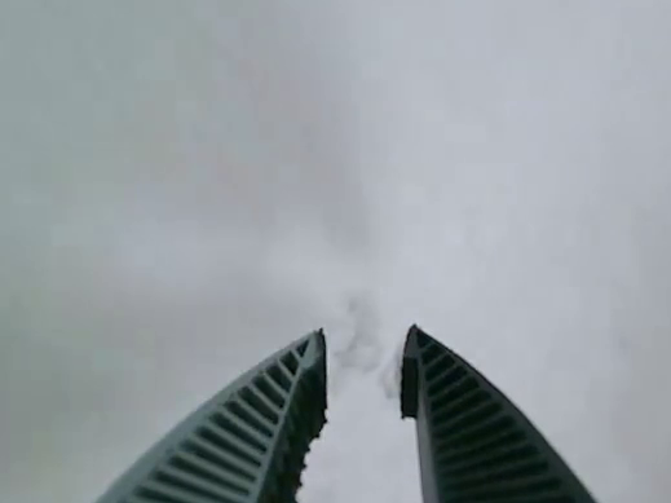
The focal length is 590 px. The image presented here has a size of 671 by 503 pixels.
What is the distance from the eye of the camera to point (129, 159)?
15.2 centimetres

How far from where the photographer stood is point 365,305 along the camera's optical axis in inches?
6.50

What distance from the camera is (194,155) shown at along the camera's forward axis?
152mm

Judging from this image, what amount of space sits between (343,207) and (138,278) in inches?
2.33

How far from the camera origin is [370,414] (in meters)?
0.18

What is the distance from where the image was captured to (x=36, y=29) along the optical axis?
14.2cm

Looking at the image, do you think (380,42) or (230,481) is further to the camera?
(380,42)

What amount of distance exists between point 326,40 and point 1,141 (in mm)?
86

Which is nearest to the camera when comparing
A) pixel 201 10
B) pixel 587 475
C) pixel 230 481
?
pixel 230 481

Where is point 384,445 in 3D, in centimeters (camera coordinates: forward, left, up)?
(17.9, -1.5, -5.9)

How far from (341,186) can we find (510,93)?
0.05 metres

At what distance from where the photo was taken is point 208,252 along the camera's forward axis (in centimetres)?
16.0

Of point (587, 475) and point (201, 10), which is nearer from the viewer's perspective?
point (201, 10)

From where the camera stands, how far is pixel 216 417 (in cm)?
10.2

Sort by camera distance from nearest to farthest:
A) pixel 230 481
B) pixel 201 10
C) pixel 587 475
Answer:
pixel 230 481, pixel 201 10, pixel 587 475

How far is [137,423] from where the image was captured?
17.7 cm

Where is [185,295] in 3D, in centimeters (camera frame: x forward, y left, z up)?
(16.4, 4.1, -1.2)

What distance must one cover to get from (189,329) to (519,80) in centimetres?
11.0

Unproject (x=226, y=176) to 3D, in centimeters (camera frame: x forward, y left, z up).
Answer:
(15.4, 2.8, 2.0)

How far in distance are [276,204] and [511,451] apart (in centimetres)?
8.8

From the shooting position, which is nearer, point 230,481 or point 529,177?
point 230,481

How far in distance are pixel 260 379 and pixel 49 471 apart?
0.359 ft

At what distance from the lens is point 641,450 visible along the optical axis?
7.12 inches
